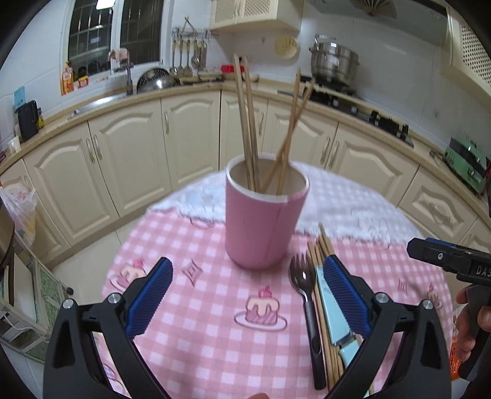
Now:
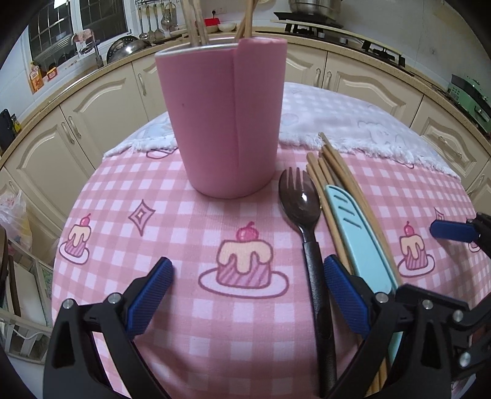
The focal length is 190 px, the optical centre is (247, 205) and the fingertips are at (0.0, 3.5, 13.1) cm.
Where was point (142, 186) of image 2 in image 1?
[191, 249]
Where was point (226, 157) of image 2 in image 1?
[260, 251]
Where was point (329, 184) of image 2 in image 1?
[319, 265]
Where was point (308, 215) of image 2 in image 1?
[304, 286]
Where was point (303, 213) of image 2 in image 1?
[301, 284]
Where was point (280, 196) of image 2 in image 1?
[288, 272]
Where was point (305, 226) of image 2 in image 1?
[306, 291]
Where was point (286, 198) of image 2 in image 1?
[293, 273]
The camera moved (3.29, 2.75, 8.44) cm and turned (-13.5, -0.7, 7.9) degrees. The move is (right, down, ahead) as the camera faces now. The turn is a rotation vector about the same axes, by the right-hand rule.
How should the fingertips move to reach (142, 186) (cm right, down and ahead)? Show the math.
Same point in image 1: (191, 249)
Lens distortion: too large to triangulate
Estimated depth ≈ 15.6 cm
Right of the camera ≈ -9.8 cm
Down from the camera ≈ -1.7 cm
From the fingertips = (right, down, depth) - fingertips = (-9.8, -1.7, 15.6) - (0.0, 3.5, 13.1) = (-9.8, -5.2, 2.5) cm
If I closed now, would that point be between the fingertips? no
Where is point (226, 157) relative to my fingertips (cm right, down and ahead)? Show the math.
Same point in image 1: (260, 251)
Lens distortion: small
Without the rotation = (260, 251) rotated by (13.5, 0.7, -7.9) degrees = (265, 203)
Shift in y = 203 - 157 = 46 px
Pixels from centre = 203 - 205 = -2 px
Depth = (focal length * move down - pixels from centre * move ahead) / shift = (190 * 2.75 - (-2) * 8.44) / 46 = (522.5 - (-16.88)) / 46 = 539.38 / 46 = 11.7 cm
Right of the camera = (x - centre x) * depth / focal length = (226 - 247) * 11.7 / 190 = -1.3 cm
Down from the camera = (y - centre y) * depth / focal length = (157 - 205) * 11.7 / 190 = -3.0 cm
From the fingertips = (right, down, depth) - fingertips = (-1.3, -3.0, 11.7) - (0.0, 3.5, 13.1) = (-1.3, -6.5, -1.4) cm
If I closed now, would that point be between the fingertips? no
